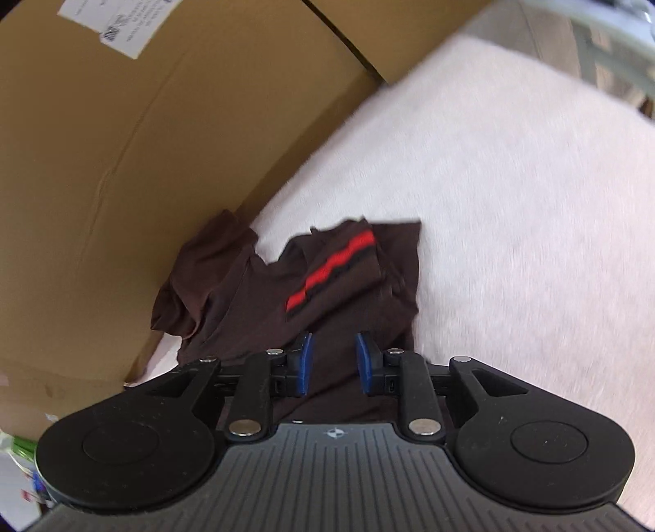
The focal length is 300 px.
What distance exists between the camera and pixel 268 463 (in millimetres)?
48

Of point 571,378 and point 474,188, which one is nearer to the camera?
point 571,378

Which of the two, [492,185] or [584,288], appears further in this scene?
[492,185]

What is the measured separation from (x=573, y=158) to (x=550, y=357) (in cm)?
13.5

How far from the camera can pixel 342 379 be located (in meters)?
0.171

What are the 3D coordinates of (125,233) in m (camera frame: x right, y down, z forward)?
(-0.224, -0.049, 0.269)

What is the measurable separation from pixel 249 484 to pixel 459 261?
0.628ft

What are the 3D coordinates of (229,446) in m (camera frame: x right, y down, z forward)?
(-0.021, 0.034, 0.053)

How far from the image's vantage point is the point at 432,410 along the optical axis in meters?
0.065

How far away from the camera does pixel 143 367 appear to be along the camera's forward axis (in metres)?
0.454

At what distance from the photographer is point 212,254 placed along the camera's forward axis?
298 millimetres

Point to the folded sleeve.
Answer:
(336, 266)

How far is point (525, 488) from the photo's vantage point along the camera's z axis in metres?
0.036

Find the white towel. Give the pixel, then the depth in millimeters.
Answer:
[512,205], 180 millimeters

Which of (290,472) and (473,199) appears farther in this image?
(473,199)

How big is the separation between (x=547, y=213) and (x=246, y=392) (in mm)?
199

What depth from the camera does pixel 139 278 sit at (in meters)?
0.321

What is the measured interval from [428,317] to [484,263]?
0.174ft

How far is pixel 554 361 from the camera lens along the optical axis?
0.449ft
